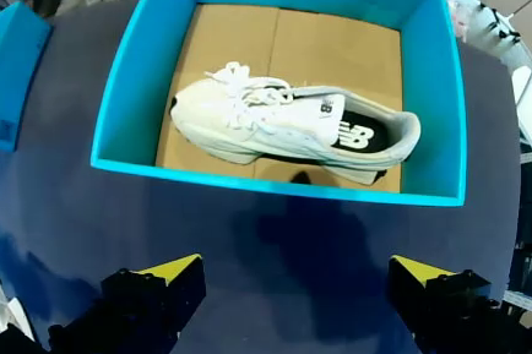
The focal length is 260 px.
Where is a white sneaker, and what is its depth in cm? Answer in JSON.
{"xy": [239, 116], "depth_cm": 25.9}
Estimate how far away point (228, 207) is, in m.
0.336
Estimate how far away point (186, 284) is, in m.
0.084
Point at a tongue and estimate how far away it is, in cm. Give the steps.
Pixel: (316, 115)
Opposite edges: (281, 108), (340, 121)
Apparent span = sqrt((340 - 281)^2 + (121 - 108)^2) = 60 px
Real span ≈ 6.0 cm
Distance = focal length * real span / apparent span = 260 * 6.0 / 60 = 26.0 cm
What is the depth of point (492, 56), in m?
0.414
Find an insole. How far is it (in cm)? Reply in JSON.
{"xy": [362, 134], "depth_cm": 31.0}
